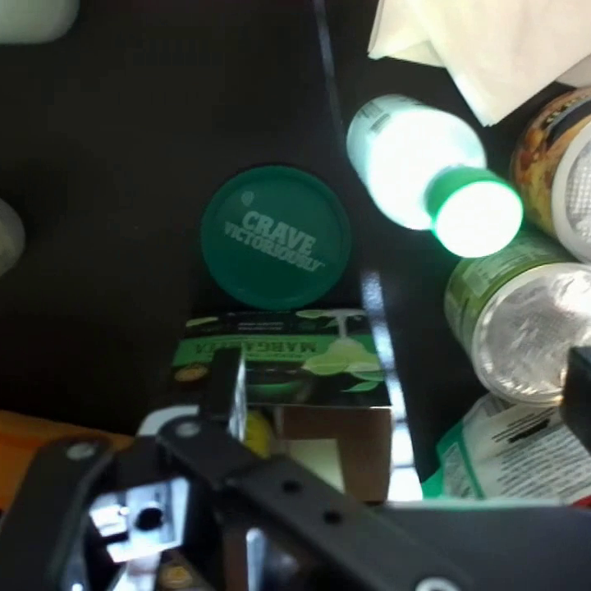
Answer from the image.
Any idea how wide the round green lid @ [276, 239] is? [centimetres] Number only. 8.8
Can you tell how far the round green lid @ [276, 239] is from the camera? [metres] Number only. 0.351
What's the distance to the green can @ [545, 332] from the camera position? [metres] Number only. 0.322
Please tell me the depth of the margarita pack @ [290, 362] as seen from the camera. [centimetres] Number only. 30.8
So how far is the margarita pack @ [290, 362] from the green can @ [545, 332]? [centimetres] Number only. 13.7
